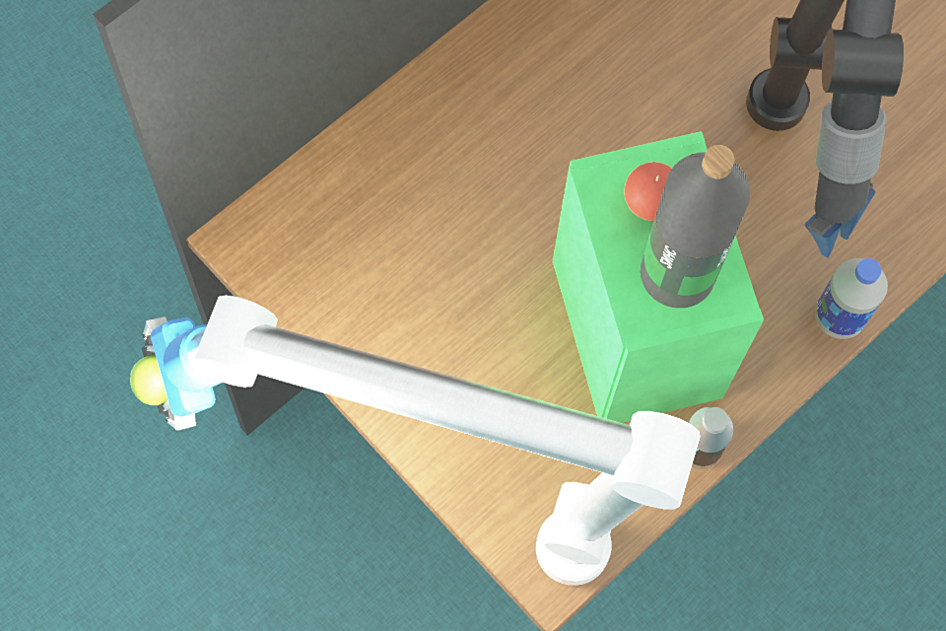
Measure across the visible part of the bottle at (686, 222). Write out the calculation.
Real size ≈ 8.5 cm
Endpoints: (657, 210), (732, 241)
Size in pixels = √((732 - 657)² + (241 - 210)²) = 81 px
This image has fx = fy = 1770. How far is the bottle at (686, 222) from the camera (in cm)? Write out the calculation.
Distance from the camera = focal length × real size / size in pixels = 1770 × 8.5 / 81 = 185.7 cm
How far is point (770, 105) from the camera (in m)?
2.421
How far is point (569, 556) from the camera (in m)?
2.113
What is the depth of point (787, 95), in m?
2.381
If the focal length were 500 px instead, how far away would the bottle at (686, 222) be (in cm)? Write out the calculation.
Distance from the camera = focal length × real size / size in pixels = 500 × 8.5 / 81 = 52.5 cm
